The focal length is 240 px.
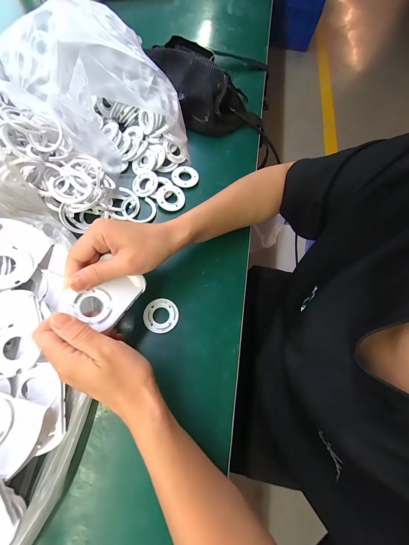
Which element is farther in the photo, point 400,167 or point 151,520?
point 151,520

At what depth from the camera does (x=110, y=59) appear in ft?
1.20

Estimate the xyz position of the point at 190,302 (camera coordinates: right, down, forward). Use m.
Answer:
(-0.020, 0.041, 0.327)

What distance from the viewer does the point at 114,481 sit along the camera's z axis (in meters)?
0.25

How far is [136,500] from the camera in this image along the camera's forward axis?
9.60 inches

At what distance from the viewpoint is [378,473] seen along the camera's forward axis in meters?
0.17

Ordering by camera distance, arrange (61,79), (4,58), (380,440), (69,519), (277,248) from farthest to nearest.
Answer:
1. (277,248)
2. (4,58)
3. (61,79)
4. (69,519)
5. (380,440)

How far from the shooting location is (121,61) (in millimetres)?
367

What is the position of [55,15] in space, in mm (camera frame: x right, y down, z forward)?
(-237, -407, 365)

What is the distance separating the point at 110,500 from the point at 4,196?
35.4 centimetres

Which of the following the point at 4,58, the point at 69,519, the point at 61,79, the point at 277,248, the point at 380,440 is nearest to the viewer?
the point at 380,440

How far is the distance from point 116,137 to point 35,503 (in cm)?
46.8

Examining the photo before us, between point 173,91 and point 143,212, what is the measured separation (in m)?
0.22

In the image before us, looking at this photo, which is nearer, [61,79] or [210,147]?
[61,79]

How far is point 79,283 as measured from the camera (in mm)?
231

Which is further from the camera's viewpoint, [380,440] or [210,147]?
[210,147]

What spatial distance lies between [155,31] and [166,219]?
0.76 m

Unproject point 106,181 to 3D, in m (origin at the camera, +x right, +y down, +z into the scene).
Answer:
(-0.151, -0.141, 0.363)

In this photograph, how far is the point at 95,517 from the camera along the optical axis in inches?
9.41

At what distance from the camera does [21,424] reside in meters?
0.23

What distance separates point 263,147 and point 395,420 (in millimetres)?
529

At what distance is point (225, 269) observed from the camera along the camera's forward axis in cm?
35.0

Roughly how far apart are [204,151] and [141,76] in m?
0.15
